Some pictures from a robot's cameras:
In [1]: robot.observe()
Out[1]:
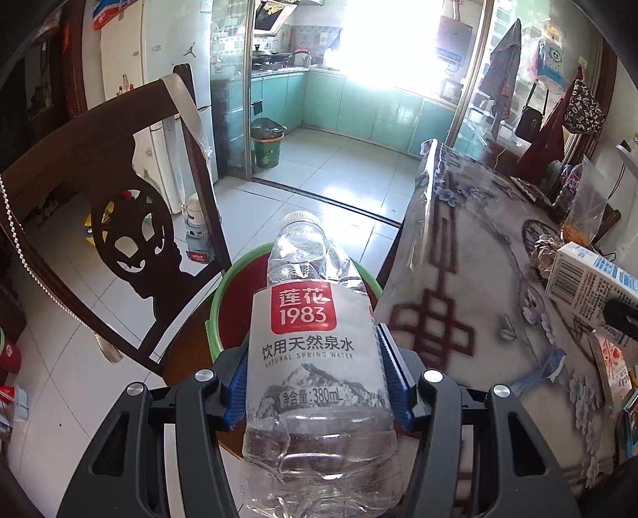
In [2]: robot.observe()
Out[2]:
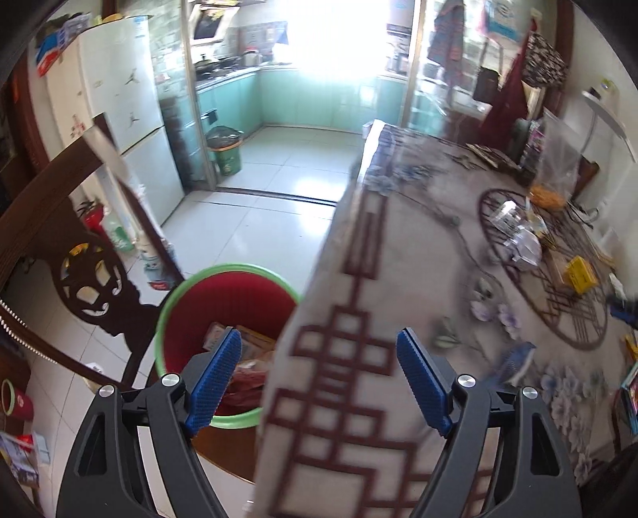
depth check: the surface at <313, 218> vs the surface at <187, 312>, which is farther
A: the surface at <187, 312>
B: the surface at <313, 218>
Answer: B: the surface at <313, 218>
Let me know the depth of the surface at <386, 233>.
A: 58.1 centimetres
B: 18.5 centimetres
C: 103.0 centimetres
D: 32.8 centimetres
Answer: D: 32.8 centimetres
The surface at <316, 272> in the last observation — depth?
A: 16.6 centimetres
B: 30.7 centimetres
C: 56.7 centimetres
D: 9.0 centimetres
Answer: B: 30.7 centimetres
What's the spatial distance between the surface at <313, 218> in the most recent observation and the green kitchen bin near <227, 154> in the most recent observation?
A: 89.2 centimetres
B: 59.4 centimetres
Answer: A: 89.2 centimetres
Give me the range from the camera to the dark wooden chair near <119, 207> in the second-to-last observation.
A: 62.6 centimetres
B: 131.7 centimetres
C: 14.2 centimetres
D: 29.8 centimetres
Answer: D: 29.8 centimetres
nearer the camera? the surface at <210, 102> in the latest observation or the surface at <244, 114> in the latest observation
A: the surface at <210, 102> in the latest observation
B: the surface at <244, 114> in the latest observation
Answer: A: the surface at <210, 102> in the latest observation
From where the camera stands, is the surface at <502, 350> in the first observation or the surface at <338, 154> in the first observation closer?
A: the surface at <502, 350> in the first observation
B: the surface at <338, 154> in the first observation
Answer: A: the surface at <502, 350> in the first observation
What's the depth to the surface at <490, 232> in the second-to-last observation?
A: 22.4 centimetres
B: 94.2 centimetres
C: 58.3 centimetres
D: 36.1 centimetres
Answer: D: 36.1 centimetres
